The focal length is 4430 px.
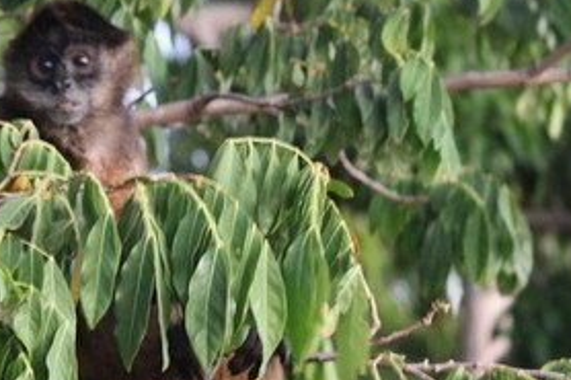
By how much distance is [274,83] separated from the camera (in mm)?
11533

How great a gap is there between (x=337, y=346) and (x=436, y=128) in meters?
2.94

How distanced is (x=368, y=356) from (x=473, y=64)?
27.7 ft

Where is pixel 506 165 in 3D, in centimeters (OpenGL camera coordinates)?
(104, 12, -2092)

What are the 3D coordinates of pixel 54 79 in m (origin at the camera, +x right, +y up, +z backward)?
(-0.63, 0.30, -12.06)

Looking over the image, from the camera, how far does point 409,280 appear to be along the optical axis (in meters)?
21.3

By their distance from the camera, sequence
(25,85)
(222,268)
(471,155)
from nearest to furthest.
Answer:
(222,268) < (25,85) < (471,155)

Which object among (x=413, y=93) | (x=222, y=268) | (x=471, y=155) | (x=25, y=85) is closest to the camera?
(x=222, y=268)

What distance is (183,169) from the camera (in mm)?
13660

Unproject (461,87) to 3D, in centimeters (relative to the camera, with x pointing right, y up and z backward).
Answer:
(49, 29, -1244)

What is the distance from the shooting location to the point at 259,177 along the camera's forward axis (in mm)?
7673

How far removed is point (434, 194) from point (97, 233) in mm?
4636

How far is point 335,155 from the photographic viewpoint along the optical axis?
11193mm

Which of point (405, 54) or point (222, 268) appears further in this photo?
point (405, 54)

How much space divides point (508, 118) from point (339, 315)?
1315cm

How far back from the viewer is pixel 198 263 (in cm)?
714

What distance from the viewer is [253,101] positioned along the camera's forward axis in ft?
35.7

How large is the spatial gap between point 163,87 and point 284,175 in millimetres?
4427

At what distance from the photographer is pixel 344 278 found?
24.5ft

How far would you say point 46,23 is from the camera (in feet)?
40.0

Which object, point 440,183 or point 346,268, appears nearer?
point 346,268

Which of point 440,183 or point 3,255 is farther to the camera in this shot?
point 440,183

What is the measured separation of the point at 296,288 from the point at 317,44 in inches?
171
